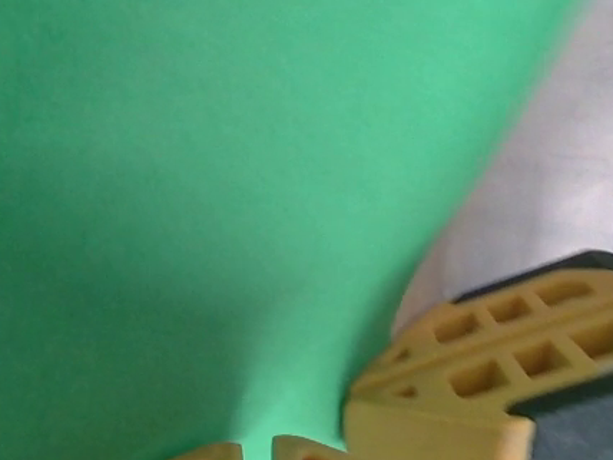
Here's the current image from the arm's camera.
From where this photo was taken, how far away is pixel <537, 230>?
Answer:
7.4in.
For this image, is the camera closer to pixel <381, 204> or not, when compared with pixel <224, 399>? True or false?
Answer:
False.
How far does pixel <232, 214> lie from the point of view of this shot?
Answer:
3.1in.
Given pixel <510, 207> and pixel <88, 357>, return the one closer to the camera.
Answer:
Pixel <88, 357>.
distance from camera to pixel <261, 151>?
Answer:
3.2in.
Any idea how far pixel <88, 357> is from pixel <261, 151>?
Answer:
1.5in.
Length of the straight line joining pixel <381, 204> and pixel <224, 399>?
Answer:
2.0in.
